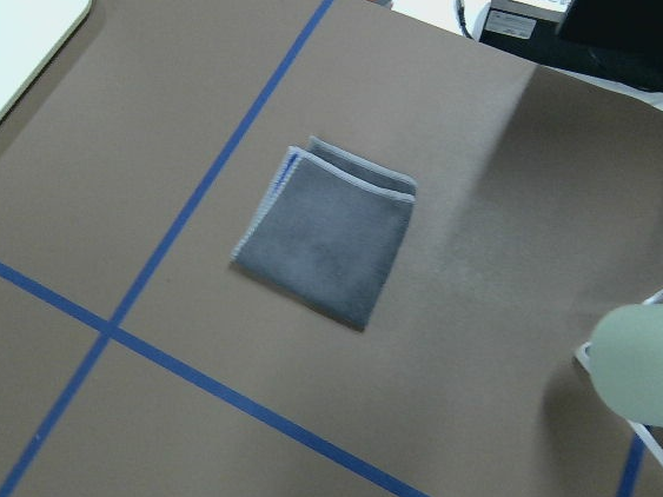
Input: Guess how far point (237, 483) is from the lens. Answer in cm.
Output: 40.2 cm
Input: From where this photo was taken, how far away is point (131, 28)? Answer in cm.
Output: 55.0 cm
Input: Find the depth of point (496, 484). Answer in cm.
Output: 39.5 cm
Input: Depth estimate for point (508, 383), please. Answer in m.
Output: 0.419 m
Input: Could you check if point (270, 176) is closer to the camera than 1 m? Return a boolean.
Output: true
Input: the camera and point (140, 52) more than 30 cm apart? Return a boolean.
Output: true
